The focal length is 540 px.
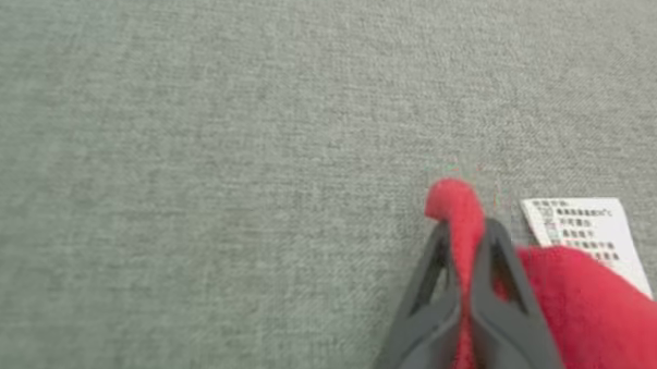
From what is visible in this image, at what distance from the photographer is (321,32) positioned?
136 mm

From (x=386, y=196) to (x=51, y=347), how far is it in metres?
0.058

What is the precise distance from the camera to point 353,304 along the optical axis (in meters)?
0.092

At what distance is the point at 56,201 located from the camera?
10.2 cm

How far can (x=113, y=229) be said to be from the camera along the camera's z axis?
0.099m

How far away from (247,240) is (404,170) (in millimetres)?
34

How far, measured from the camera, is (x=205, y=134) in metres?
0.113

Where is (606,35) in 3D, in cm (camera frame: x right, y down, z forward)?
(8.6, -4.8, 15.4)

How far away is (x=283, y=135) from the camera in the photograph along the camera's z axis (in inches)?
4.48

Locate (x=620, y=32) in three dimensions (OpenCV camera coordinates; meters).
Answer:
(0.093, -0.050, 0.156)

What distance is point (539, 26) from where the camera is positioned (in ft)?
0.495

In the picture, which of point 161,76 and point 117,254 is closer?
point 117,254

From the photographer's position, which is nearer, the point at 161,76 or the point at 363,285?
the point at 363,285

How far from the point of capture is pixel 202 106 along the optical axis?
4.61 inches

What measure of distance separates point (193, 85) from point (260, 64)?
15 mm

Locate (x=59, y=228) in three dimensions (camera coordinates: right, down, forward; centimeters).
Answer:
(-4.3, 0.7, 9.9)

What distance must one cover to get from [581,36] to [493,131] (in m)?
0.059

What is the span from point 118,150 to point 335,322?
52mm

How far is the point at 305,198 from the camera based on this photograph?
0.105 meters

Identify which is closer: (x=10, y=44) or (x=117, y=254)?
(x=117, y=254)
